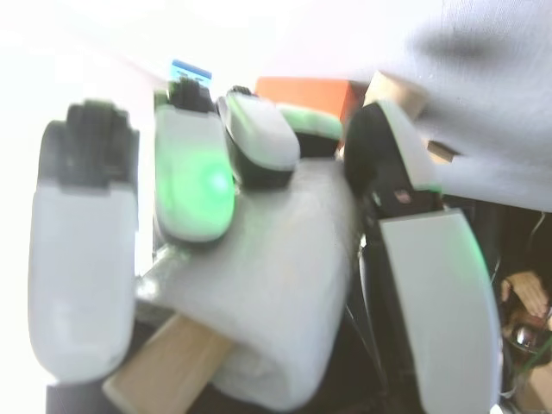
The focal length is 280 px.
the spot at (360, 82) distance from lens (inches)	9.5
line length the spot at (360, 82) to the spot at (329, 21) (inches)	3.1
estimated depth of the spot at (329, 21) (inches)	6.9
